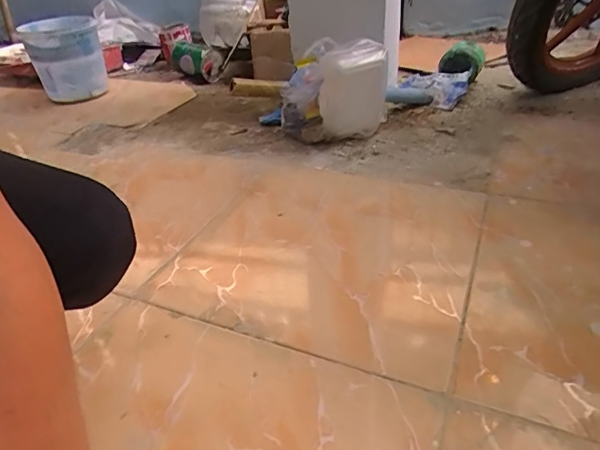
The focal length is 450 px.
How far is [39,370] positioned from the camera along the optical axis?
0.697 feet

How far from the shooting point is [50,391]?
221 mm

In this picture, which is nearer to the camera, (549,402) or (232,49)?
(549,402)

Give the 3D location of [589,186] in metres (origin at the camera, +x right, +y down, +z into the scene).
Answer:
(0.465, -0.062, 0.717)

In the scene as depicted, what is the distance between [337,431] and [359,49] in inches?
26.41

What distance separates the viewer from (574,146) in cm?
87.5

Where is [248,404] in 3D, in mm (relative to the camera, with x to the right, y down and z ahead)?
(-52, 181, 448)

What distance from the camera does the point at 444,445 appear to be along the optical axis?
40.1 cm

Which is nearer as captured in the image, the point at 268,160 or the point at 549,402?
the point at 549,402

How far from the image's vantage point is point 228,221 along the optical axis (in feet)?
2.334

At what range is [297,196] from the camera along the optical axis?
774 mm

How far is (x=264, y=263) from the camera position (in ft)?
2.072

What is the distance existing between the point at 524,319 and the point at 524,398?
0.112 metres

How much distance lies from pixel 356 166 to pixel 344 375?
484mm

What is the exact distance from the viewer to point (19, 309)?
0.659 feet

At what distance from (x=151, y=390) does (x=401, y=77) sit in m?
1.130

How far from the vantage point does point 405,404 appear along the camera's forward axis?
0.437 m

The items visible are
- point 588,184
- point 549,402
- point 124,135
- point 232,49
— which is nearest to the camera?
point 549,402

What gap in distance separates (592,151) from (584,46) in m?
0.868

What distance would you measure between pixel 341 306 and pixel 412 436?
0.174 meters

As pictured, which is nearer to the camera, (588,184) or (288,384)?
(288,384)

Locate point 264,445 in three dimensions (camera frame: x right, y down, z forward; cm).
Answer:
(-3.2, 20.3, 41.1)

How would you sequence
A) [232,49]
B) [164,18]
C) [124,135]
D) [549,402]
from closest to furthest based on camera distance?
[549,402], [124,135], [232,49], [164,18]
